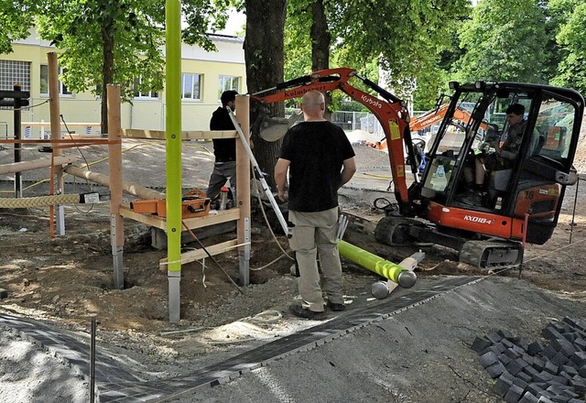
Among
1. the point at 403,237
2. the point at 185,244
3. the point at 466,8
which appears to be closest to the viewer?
the point at 185,244

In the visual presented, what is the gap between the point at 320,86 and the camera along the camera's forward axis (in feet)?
31.1

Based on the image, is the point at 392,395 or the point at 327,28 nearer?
the point at 392,395

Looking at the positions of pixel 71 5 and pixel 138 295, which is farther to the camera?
pixel 71 5

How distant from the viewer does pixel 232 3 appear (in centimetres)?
1819

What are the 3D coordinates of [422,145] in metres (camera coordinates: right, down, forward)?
(2.89, -1.25, 15.60)

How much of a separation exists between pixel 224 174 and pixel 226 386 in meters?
5.64

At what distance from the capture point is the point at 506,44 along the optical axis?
45094 mm

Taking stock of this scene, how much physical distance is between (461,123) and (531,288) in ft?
10.7

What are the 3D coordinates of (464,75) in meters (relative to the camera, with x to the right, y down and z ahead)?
(11.40, -8.36, 46.50)

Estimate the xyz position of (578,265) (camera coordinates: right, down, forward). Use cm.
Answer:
(428, 96, 1052)

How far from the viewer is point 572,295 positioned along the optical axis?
8281 millimetres

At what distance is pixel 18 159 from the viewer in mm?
11773

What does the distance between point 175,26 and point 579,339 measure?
4.31 metres

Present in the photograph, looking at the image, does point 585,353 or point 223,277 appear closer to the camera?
point 585,353

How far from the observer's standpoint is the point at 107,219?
11570 mm

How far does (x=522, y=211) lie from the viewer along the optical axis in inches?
372

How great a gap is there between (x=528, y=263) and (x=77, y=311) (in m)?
6.72

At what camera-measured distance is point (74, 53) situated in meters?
23.8

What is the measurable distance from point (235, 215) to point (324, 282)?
4.58ft

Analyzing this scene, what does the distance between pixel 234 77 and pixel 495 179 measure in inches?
1232

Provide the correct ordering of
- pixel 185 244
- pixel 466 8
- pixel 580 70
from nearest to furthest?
pixel 185 244 → pixel 466 8 → pixel 580 70

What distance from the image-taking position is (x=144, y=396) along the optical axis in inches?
152
